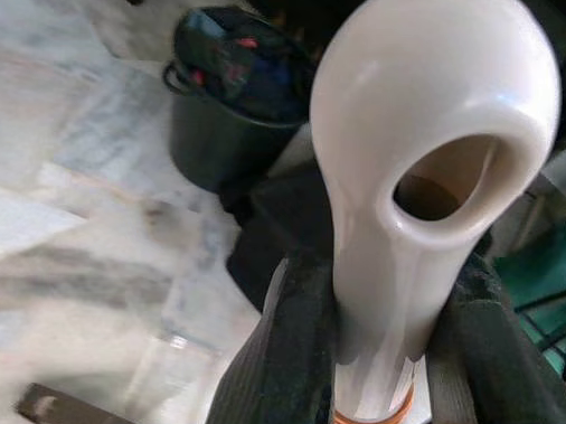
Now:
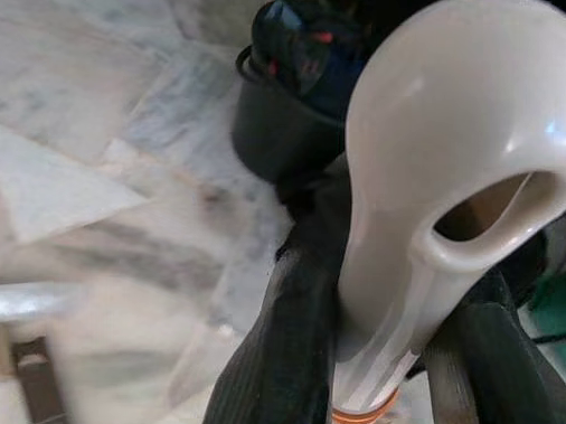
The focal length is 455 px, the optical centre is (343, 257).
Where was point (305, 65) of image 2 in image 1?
[230, 72]
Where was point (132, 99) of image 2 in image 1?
[61, 121]
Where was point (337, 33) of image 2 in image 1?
[259, 37]
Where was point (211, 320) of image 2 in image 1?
[164, 334]
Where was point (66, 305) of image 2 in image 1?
[7, 335]
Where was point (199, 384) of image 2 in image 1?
[156, 399]
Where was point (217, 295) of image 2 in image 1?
[168, 309]
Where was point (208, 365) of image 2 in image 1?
[165, 378]
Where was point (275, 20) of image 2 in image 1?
[197, 31]
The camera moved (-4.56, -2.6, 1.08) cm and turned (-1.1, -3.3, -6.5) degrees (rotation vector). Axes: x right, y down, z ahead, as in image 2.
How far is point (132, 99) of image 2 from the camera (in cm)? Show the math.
In image 1: (61, 121)
Lens distortion: small
Without the rotation = (61, 121) rotated by (1.1, 3.3, 6.5) degrees = (111, 87)
Parallax in x = 111 - 132 = -21 px
Pixels from centre = 111 - 343 = -232 px
Depth = (focal length × move right - pixels from centre × move ahead) / parallax = (455 × (-4.56) - (-232) × 1.08) / (-21) = (-2074.8 - (-250.56)) / (-21) = -1824.24 / (-21) = 86.9 cm
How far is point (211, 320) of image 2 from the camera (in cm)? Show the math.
In image 1: (164, 334)
Lens distortion: small
Without the rotation = (164, 334) rotated by (1.1, 3.3, 6.5) degrees = (187, 305)
Parallax in x = 187 - 211 = -24 px
Pixels from centre = 187 - 343 = -156 px
Depth = (focal length × move right - pixels from centre × move ahead) / parallax = (455 × (-4.56) - (-156) × 1.08) / (-24) = (-2074.8 - (-168.48)) / (-24) = -1906.32 / (-24) = 79.4 cm
